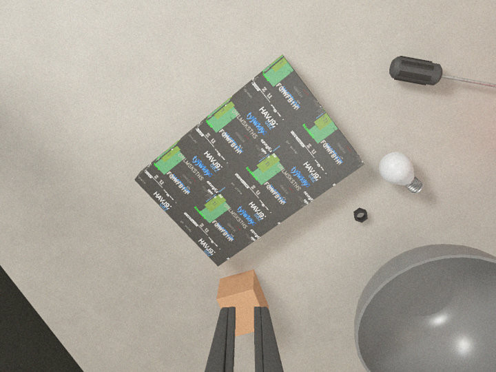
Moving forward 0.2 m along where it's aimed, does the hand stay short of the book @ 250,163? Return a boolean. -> True
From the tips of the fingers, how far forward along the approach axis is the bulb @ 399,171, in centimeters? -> 28.1 cm
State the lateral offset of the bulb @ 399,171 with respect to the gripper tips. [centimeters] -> 14.3 cm right
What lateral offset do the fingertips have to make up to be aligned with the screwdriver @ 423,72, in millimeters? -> 155 mm right
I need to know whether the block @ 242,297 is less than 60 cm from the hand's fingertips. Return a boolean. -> True
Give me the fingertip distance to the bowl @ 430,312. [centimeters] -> 44.2 cm
